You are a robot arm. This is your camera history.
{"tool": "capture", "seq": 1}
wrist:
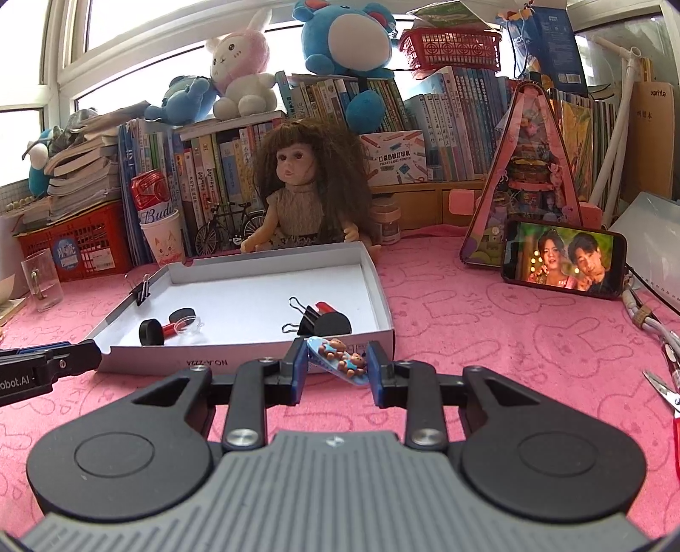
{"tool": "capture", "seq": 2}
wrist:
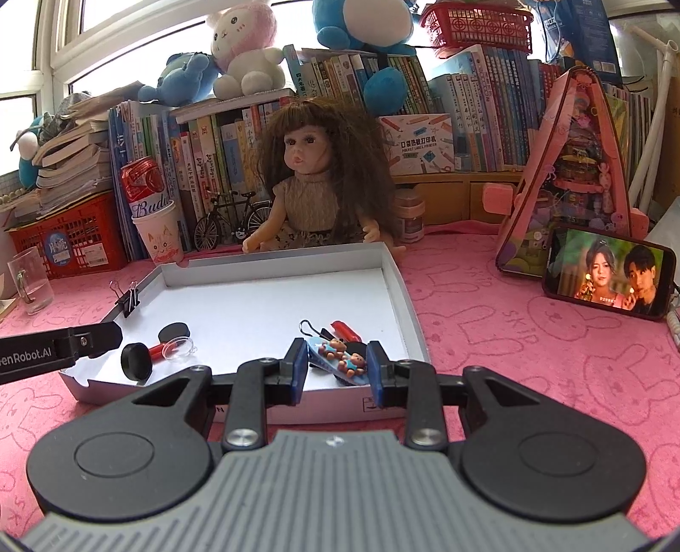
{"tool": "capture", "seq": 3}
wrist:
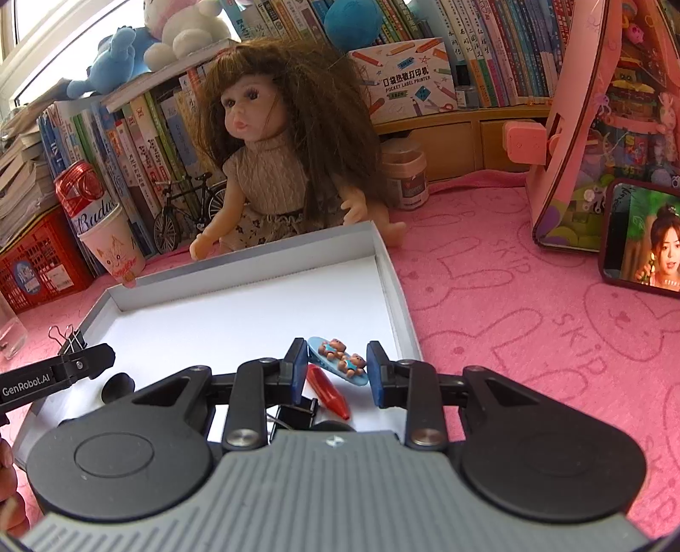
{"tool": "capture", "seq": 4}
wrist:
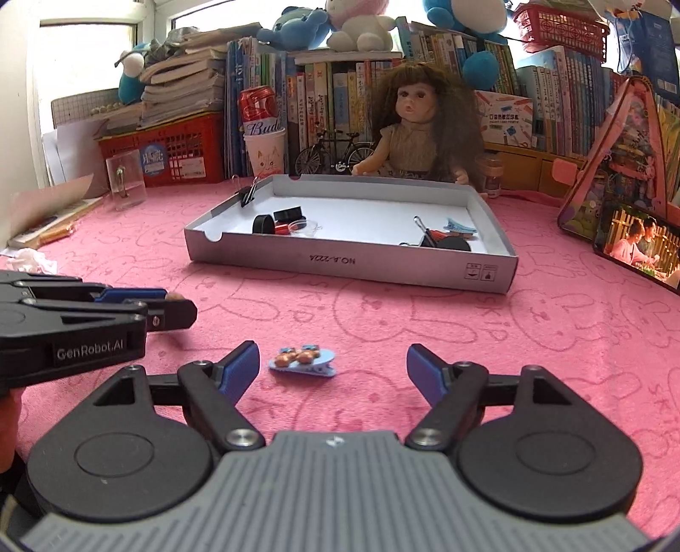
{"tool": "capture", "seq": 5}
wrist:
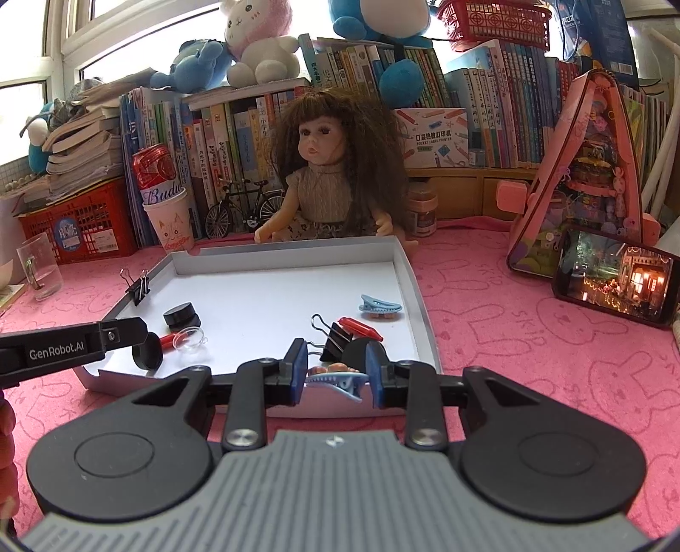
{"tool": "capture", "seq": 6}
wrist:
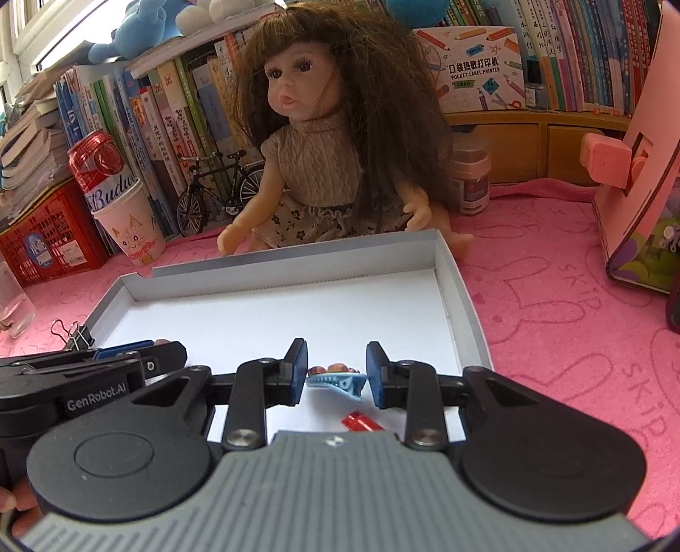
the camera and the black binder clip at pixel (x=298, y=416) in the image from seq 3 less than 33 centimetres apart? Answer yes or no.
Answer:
Yes
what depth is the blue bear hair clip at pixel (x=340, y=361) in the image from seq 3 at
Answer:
Somewhere near 13.6 centimetres.
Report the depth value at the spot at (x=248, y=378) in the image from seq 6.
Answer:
Maybe 8.3 centimetres.
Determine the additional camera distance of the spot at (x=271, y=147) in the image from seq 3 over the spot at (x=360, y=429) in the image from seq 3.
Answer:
About 13.6 centimetres further away.
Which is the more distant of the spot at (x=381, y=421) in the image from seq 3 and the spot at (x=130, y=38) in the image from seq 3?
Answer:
The spot at (x=130, y=38) in the image from seq 3, by depth.
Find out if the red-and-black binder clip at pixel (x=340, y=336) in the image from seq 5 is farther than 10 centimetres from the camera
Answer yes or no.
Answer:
Yes
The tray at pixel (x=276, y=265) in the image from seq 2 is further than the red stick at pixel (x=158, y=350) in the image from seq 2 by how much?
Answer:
That's about 13.0 centimetres.
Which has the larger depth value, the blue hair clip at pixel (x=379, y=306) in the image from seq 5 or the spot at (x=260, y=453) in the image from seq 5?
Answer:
That would be the blue hair clip at pixel (x=379, y=306) in the image from seq 5.
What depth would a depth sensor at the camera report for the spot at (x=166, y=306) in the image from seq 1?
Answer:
It's 37.7 centimetres away.
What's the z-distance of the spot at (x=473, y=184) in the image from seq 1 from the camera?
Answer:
54.6 centimetres, roughly.
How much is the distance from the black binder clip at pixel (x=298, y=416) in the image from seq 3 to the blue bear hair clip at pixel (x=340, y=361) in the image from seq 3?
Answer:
About 4.7 centimetres apart.
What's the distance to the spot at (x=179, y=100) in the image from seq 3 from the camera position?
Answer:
Roughly 35.3 centimetres from the viewpoint.
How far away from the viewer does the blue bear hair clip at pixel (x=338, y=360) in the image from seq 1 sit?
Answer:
Depth: 12.9 centimetres.
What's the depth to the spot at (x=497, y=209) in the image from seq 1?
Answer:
Looks like 37.0 centimetres.
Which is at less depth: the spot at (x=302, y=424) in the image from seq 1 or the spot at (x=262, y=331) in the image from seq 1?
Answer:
Pretty sure it's the spot at (x=302, y=424) in the image from seq 1.
